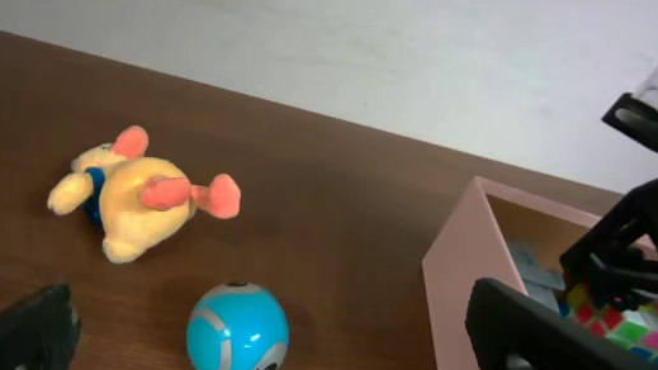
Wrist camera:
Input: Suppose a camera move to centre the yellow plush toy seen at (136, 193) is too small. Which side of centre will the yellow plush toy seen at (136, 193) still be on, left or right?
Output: Left
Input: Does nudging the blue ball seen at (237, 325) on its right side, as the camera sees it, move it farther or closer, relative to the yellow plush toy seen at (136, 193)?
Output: Closer
